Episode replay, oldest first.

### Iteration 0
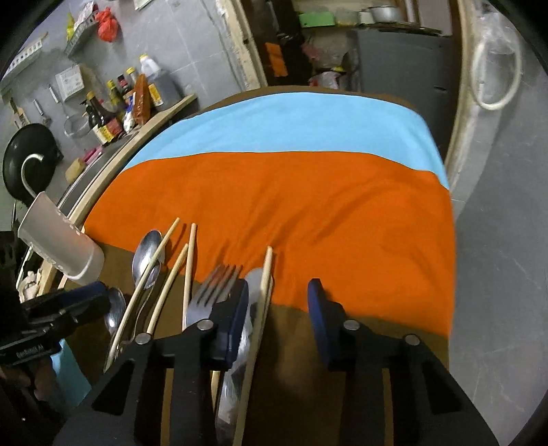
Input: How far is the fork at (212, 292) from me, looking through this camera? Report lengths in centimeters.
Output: 13.3

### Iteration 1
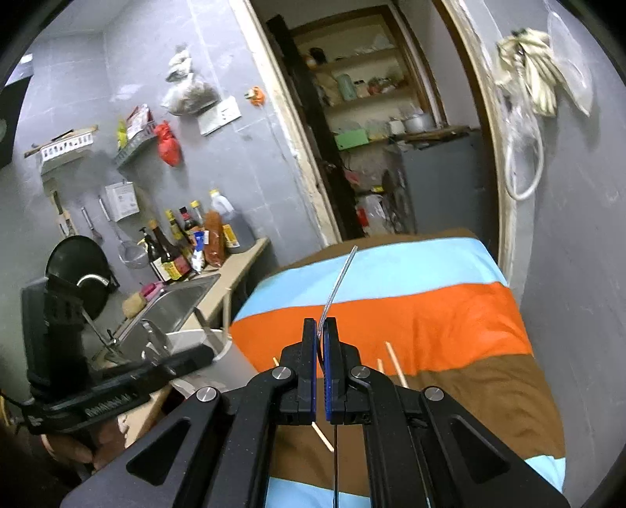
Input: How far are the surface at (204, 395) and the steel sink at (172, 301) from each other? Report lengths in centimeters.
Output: 92.8
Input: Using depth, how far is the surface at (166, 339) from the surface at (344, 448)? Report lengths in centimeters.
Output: 29.4
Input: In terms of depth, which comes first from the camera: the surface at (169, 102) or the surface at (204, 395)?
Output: surface at (204, 395)
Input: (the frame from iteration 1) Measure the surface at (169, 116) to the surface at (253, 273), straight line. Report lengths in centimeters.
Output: 77.4
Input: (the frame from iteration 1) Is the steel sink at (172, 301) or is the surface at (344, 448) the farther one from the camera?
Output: steel sink at (172, 301)
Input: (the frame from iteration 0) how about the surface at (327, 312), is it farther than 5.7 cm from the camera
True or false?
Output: True
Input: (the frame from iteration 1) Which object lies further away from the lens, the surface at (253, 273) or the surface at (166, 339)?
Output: surface at (253, 273)
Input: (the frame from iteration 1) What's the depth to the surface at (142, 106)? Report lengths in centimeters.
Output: 65.3
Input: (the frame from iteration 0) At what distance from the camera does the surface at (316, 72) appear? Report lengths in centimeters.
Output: 126.0
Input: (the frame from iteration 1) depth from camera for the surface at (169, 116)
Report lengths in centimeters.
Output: 69.5
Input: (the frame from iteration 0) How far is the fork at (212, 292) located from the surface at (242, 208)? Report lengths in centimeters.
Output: 7.8
